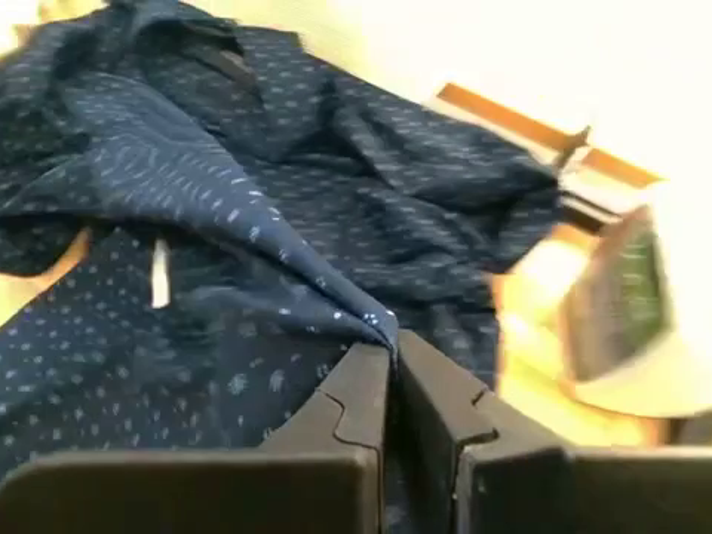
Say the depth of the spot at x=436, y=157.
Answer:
Approx. 36.1 centimeters.
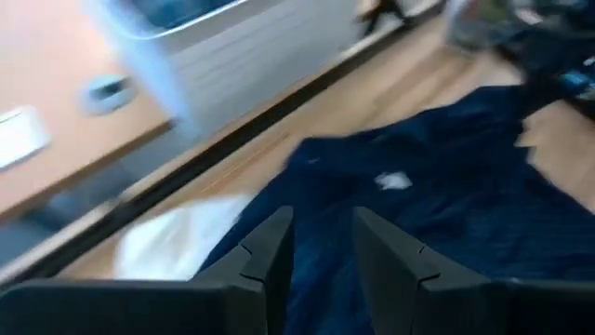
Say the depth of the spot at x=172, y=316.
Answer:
Approx. 3.5 centimeters.
